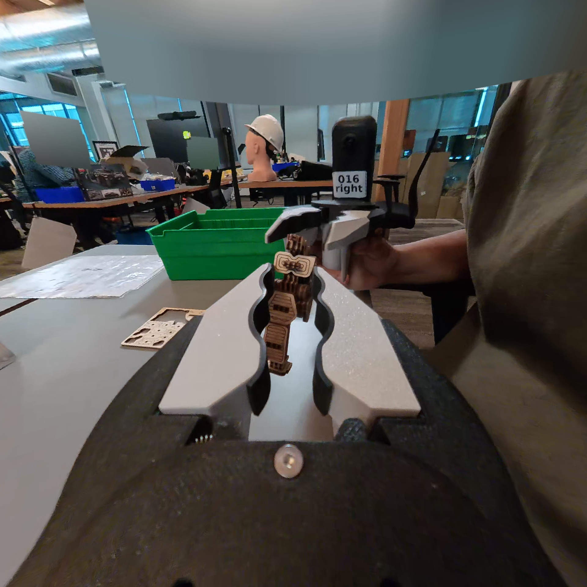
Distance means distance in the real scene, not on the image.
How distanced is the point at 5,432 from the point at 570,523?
0.402 meters

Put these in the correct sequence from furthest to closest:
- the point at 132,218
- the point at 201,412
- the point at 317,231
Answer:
the point at 132,218 > the point at 317,231 > the point at 201,412

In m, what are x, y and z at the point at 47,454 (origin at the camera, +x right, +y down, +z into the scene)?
(-0.197, 0.129, 0.197)

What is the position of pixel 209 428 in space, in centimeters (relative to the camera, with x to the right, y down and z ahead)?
(-2.1, 3.5, 6.3)

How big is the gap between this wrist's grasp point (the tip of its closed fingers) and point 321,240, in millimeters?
138

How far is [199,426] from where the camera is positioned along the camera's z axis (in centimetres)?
6.0

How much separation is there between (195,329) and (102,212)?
2.609 metres

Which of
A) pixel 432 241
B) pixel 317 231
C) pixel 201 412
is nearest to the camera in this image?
pixel 201 412

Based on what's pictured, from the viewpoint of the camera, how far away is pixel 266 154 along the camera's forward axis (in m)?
1.619

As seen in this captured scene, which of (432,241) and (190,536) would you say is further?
(432,241)

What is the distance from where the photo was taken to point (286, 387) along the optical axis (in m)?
0.248

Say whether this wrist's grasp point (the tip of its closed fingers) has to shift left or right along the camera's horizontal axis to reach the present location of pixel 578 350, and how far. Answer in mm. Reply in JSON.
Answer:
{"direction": "right", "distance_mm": 165}

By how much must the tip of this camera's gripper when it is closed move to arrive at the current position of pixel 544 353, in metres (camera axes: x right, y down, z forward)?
(0.172, 0.056, 0.017)

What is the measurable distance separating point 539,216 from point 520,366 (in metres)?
0.111

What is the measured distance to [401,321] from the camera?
5.138ft

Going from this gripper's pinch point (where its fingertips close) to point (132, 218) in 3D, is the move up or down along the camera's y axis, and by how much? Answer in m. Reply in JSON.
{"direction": "up", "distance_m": 1.333}

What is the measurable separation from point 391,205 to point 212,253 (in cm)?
183.7

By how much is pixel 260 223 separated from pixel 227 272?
0.197 meters

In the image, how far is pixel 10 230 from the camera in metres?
3.269

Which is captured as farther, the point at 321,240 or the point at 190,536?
the point at 321,240

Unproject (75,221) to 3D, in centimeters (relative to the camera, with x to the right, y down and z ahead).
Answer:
(-183.2, -60.4, 207.4)

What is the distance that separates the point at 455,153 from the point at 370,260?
538.8 cm

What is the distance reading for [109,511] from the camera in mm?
43

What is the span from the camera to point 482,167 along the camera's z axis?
8.59 inches

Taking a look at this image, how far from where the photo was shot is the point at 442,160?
3.475m

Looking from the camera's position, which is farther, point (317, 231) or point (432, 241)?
point (432, 241)

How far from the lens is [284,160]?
2.450 metres
